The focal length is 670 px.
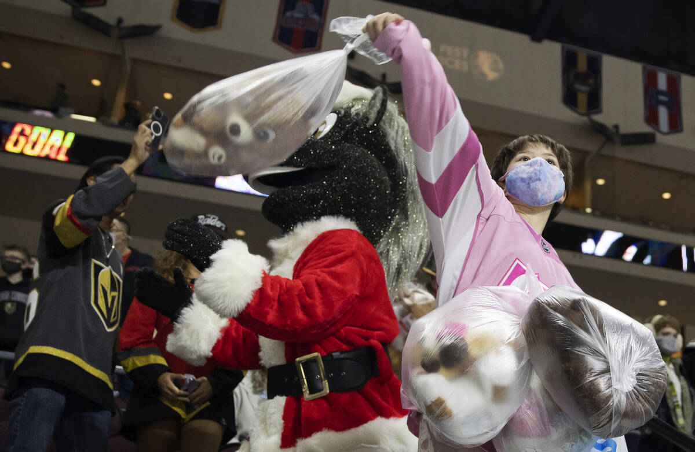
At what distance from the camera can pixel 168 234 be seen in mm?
1584

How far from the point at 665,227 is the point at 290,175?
14.3m

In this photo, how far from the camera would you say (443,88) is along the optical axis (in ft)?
4.58

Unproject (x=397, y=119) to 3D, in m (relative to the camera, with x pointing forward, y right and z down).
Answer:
(2.16, 0.16, -0.34)

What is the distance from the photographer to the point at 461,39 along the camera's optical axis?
13.7 m

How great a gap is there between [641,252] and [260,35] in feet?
28.9

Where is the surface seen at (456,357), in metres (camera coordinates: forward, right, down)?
(1.07, 0.17, 0.21)

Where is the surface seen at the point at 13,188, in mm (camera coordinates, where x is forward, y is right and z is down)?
(11711, -5838, -658)

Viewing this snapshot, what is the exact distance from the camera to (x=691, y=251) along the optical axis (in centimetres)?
1416

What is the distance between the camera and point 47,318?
223 centimetres

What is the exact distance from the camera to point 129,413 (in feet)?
7.99

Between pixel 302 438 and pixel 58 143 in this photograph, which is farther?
pixel 58 143

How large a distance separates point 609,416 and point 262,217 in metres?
11.5

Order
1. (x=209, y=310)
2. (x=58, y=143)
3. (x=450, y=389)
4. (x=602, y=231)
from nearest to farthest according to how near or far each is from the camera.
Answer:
(x=450, y=389) < (x=209, y=310) < (x=58, y=143) < (x=602, y=231)

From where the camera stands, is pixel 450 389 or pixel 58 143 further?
pixel 58 143

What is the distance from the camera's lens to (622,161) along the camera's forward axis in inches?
600

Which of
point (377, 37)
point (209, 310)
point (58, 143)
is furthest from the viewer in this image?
point (58, 143)

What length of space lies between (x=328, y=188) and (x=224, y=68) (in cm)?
1168

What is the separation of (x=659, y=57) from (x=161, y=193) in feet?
37.4

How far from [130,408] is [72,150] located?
32.9ft

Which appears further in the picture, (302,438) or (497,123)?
(497,123)

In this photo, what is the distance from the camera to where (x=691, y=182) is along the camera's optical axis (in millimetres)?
15742

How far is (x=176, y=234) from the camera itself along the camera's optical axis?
1582mm
